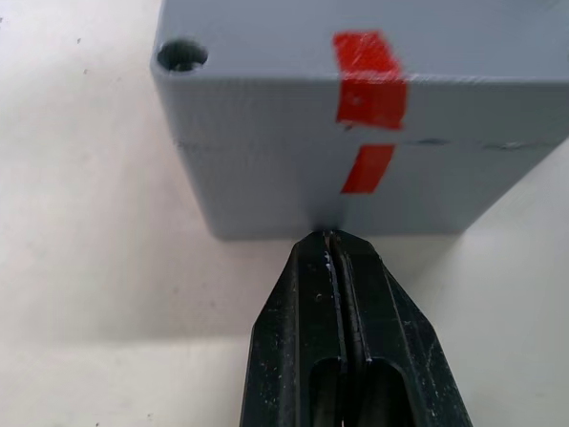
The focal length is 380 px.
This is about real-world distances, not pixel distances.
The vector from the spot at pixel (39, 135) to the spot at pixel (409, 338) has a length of 11.3 centimetres.
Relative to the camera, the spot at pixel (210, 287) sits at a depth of 9.5 centimetres.
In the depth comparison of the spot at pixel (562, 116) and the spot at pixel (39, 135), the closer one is the spot at pixel (562, 116).
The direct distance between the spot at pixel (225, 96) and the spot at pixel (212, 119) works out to 0.4 centimetres.
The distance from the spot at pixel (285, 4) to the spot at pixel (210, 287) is 6.6 centimetres.
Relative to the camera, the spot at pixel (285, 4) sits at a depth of 6.0 centimetres.
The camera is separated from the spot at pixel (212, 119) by 6.0 centimetres.
